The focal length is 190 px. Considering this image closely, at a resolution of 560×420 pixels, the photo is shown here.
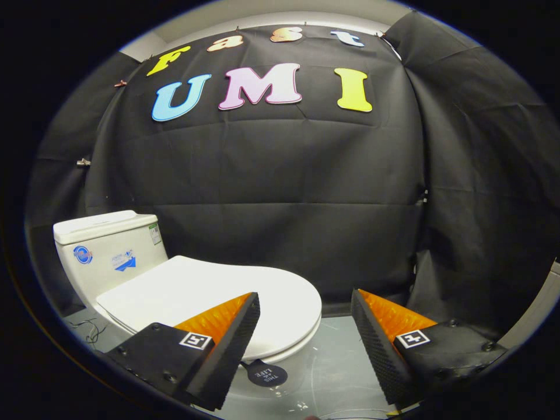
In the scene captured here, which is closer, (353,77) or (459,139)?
(459,139)

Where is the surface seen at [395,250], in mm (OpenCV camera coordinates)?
(522, 211, 738)

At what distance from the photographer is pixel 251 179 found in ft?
2.358

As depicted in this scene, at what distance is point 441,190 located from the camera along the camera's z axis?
1.934ft

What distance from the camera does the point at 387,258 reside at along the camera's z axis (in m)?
0.743

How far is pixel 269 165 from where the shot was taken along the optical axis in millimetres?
712

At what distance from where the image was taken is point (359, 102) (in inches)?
26.08

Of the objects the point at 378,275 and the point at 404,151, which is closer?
the point at 404,151

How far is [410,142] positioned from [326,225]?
0.590m

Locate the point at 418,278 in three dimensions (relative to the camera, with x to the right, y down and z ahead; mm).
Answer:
(647, 375, 677)

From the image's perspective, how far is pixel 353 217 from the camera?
721 millimetres

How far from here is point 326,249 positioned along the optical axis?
2.427 ft

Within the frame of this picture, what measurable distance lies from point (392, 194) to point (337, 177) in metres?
0.261

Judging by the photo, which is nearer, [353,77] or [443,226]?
[443,226]

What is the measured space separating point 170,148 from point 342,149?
28.96 inches

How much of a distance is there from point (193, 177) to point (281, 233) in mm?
444

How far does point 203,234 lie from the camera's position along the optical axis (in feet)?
2.435

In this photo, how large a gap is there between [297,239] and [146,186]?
746mm

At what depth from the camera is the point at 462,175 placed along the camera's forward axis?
480mm

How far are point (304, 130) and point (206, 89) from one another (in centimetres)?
54.8

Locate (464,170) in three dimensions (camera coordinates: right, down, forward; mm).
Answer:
(703, -197, 468)
